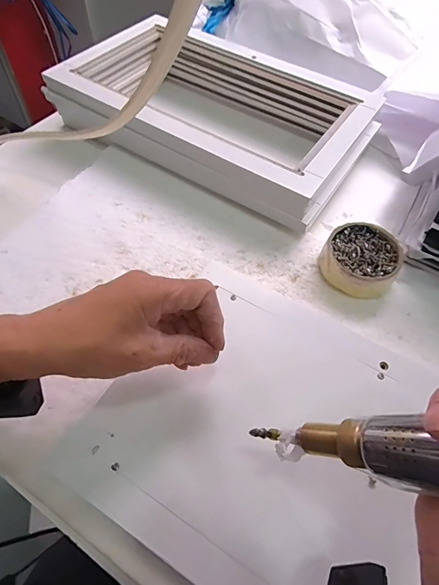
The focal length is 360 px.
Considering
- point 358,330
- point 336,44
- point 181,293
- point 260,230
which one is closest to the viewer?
point 181,293

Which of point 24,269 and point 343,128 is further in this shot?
point 343,128

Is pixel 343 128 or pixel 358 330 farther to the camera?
pixel 343 128

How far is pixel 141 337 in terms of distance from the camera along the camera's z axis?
0.819ft

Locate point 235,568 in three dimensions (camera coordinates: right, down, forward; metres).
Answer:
(0.012, 0.208, 0.273)

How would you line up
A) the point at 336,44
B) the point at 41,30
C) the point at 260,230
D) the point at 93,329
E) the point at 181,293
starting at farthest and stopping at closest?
1. the point at 41,30
2. the point at 336,44
3. the point at 260,230
4. the point at 181,293
5. the point at 93,329

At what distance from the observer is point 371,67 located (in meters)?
0.593

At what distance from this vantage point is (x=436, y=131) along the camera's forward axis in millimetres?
535

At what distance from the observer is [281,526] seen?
28.0 cm

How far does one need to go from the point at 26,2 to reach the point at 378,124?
4.061ft

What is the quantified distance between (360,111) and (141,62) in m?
0.371

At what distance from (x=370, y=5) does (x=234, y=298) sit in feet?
1.839

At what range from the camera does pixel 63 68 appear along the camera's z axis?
20.73 inches

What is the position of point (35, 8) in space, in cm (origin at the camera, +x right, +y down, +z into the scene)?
(-60.1, -93.1, 118.7)

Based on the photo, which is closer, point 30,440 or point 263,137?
point 30,440

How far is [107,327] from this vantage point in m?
0.238

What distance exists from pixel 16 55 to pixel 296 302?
4.907 ft

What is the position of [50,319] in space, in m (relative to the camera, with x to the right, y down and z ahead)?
(-0.112, 0.018, 0.241)

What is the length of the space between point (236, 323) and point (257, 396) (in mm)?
78

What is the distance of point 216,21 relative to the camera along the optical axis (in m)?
0.679

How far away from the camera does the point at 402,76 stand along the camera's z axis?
1.921ft

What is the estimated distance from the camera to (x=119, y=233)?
1.486 feet

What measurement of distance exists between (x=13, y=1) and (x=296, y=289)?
1354mm
